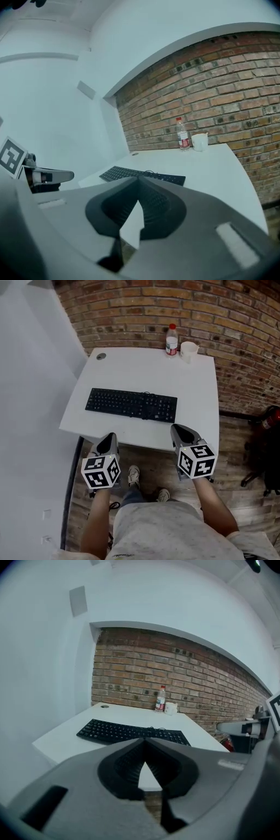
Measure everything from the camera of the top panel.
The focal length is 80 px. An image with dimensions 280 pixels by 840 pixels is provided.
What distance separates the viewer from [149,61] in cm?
44.2

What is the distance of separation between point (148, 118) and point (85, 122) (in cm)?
62.6

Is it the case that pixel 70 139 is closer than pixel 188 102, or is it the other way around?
pixel 188 102

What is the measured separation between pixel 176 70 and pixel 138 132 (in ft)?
1.98

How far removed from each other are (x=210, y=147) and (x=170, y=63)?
0.63 metres

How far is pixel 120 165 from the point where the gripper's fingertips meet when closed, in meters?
0.53

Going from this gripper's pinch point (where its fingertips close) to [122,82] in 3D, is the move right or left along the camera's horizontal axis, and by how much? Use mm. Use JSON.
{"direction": "left", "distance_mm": 148}

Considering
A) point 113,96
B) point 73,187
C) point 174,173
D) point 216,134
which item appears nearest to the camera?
point 174,173

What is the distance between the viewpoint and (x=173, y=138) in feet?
1.98

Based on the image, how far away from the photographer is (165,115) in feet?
1.95

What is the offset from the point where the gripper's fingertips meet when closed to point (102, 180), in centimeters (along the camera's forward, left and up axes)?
(31.0, 20.1, -17.9)

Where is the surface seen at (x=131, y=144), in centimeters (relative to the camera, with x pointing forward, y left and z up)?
(88.9, 8.6, -4.4)

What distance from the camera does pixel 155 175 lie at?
1.012 feet

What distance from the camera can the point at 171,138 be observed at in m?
0.61

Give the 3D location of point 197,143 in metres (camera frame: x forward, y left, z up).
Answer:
(0.425, -0.333, -0.019)

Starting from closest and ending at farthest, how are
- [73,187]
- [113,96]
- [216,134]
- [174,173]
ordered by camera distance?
1. [174,173]
2. [216,134]
3. [73,187]
4. [113,96]

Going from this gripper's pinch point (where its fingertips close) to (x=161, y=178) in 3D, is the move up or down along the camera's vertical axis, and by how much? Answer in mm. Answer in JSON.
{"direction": "down", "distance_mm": 90}

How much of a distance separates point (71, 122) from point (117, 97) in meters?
0.55

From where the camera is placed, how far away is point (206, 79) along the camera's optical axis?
357mm

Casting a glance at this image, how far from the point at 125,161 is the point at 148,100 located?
0.54 meters

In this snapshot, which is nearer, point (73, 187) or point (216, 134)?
point (216, 134)

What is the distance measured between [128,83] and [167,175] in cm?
84.1

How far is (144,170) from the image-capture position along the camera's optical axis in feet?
1.43

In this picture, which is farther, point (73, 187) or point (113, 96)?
point (113, 96)

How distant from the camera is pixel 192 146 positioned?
52.1 cm

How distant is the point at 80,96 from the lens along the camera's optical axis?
0.72 m

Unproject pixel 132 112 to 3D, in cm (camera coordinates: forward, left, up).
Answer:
(78.0, 7.2, 26.3)
